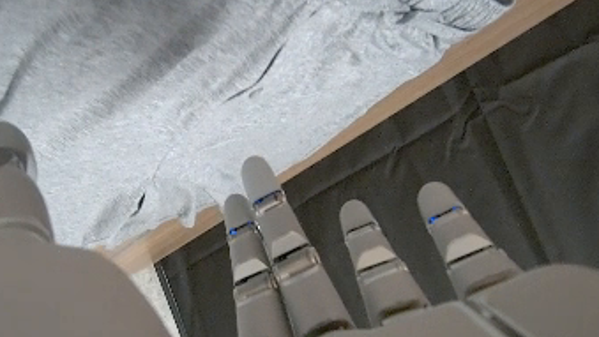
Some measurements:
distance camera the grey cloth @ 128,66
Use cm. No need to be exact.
22

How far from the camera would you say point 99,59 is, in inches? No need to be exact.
8

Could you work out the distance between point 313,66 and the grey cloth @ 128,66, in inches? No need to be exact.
6

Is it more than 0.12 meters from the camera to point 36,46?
yes

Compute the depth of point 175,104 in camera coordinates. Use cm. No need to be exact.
28

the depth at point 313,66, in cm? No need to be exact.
33

